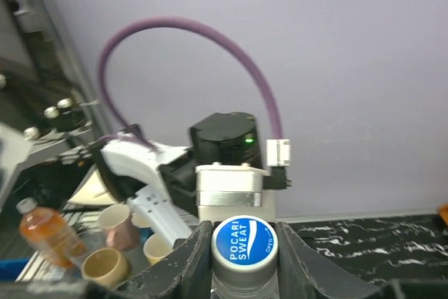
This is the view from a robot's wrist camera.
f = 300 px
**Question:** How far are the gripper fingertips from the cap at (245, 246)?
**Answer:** Estimated at 2.8 centimeters.

